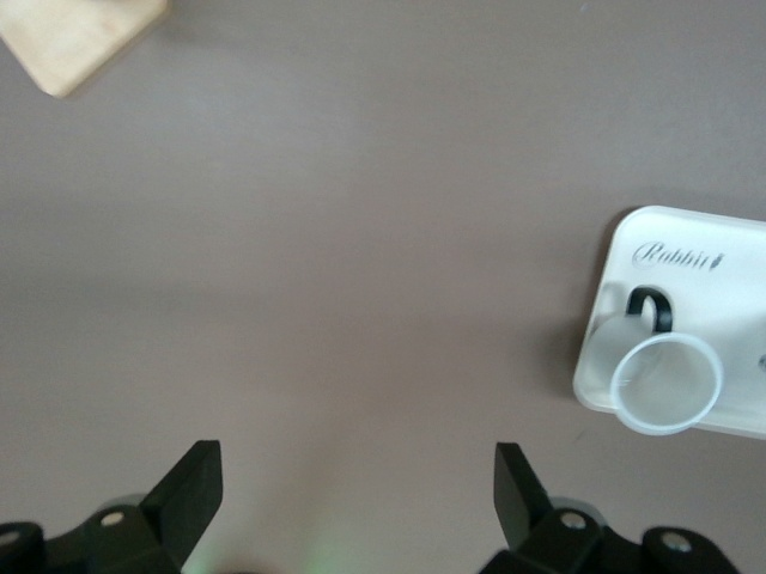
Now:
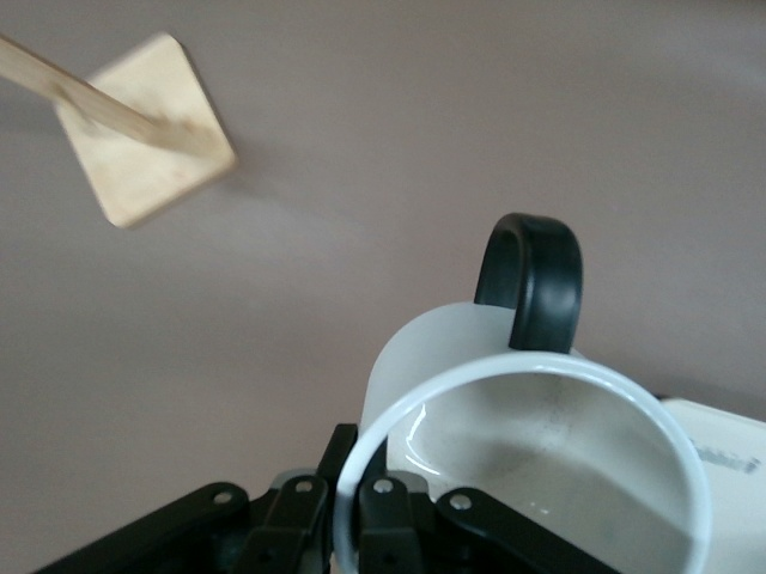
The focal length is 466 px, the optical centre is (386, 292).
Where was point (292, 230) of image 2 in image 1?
[245, 77]
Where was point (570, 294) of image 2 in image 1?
moved
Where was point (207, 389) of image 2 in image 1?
[189, 257]
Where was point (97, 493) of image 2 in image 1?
[106, 369]
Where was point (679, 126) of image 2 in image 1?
out of view
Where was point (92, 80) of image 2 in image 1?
out of view
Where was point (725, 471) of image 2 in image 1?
[691, 269]
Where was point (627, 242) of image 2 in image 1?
[597, 46]
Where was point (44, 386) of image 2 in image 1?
[26, 277]
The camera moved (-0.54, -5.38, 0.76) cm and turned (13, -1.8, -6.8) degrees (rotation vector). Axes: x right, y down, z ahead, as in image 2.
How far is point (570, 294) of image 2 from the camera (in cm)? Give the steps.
Same point in image 1: it moved, so can't triangulate
Depth ≈ 12.2 cm
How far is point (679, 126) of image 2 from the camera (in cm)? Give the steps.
Same point in image 1: out of view, so can't triangulate
Depth ≈ 44.8 cm
